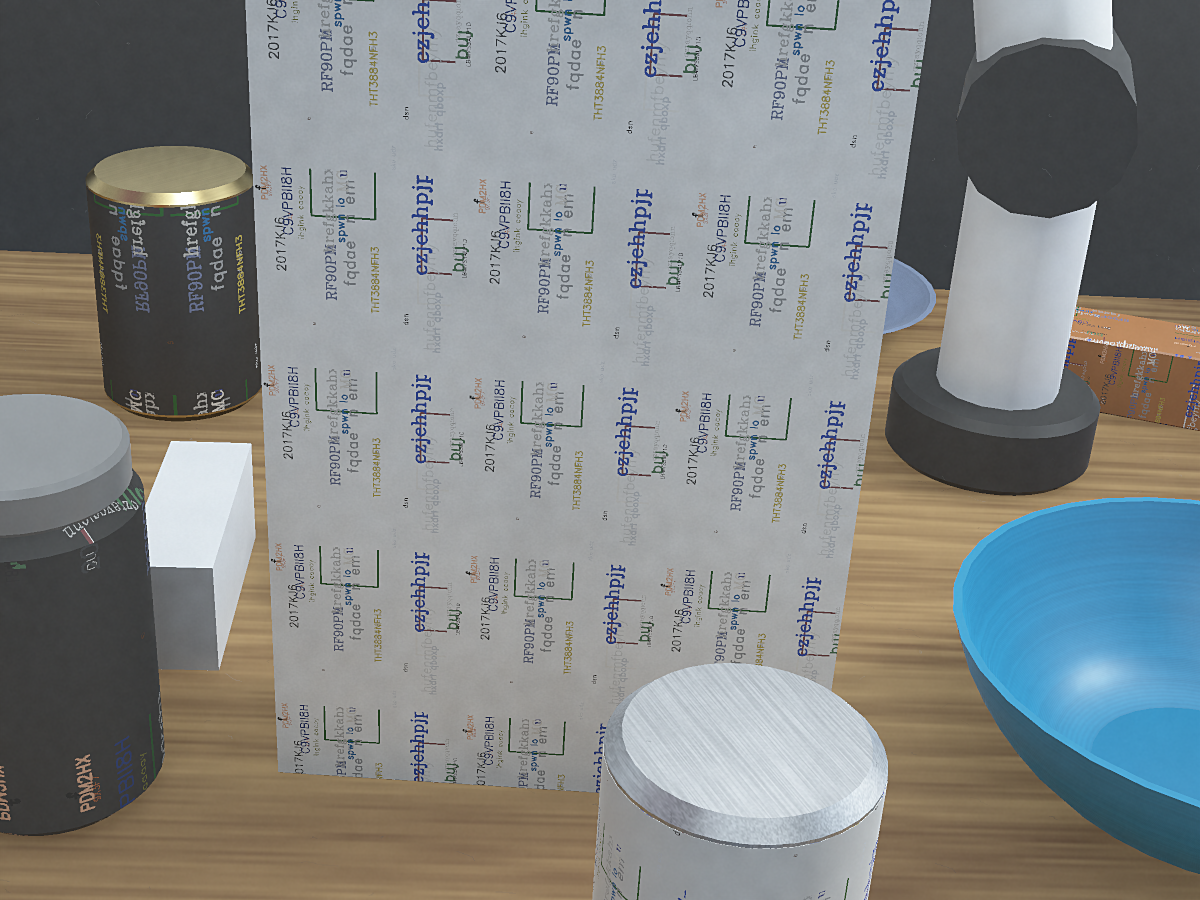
depth at the spot at x=651, y=395 (inches):
19.2
the block near x=199, y=549 camera distance (inches):
23.5
closest between the spot at x=871, y=396 and the can near x=175, y=281:
spot at x=871, y=396
range to the spot at x=49, y=246 (inches):
41.7
foreground pick, the spot at x=568, y=267 vs the spot at x=251, y=318:
spot at x=568, y=267
depth reading for the spot at x=732, y=39 (inches):
17.3
the spot at x=254, y=529 z-depth (inches):
27.0
distance from the block near x=199, y=549 to the can near x=175, y=281 (inches):
7.3
